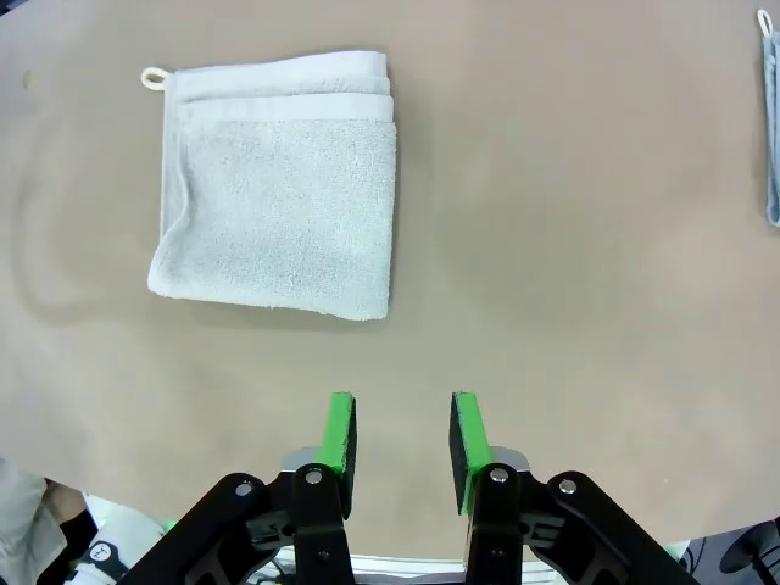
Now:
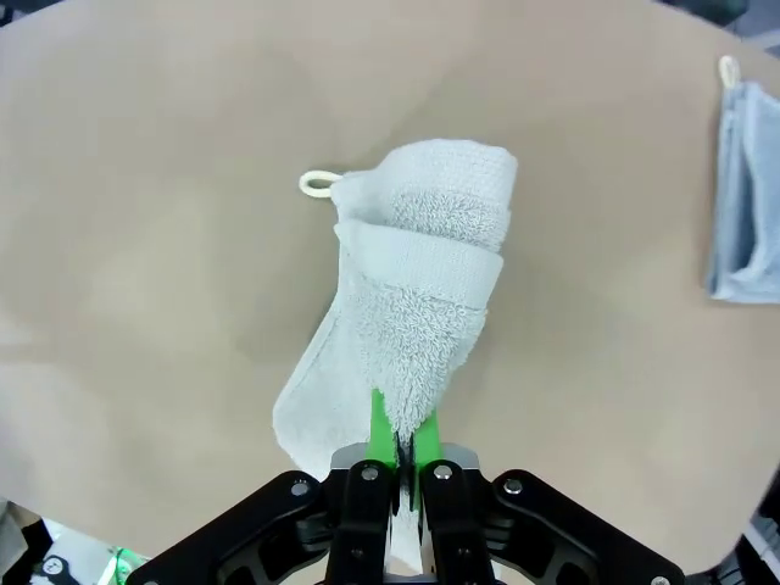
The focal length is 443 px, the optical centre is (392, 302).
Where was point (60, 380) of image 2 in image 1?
[124, 335]
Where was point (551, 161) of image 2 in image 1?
[629, 92]
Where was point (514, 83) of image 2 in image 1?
[592, 23]
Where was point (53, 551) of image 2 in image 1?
[99, 537]
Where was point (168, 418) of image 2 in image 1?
[250, 364]
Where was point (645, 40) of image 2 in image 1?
out of view
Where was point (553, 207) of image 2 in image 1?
[634, 134]
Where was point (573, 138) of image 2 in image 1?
[646, 73]
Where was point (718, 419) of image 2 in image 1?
out of view
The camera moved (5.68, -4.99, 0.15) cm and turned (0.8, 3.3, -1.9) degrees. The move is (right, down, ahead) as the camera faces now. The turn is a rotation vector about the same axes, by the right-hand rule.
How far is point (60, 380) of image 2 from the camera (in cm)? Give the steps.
In image 1: (124, 335)
Lens distortion: too large to triangulate
Estimated depth ≈ 34.7 cm
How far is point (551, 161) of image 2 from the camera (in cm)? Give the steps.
In image 1: (629, 92)
Lens distortion: too large to triangulate
Estimated depth ≈ 28.4 cm
